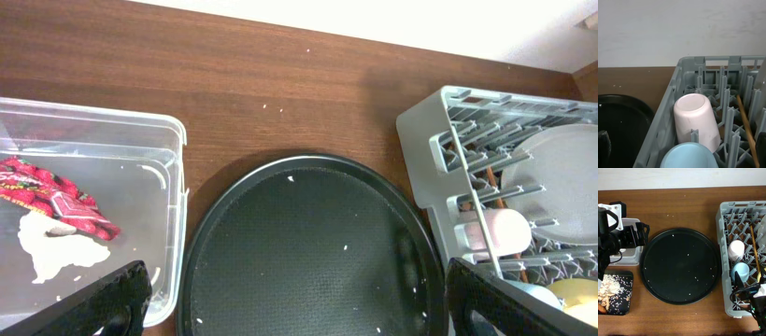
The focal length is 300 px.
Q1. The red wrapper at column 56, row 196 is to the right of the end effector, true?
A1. no

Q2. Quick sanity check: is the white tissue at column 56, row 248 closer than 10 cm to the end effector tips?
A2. no

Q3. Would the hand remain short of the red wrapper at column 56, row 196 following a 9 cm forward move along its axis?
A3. yes

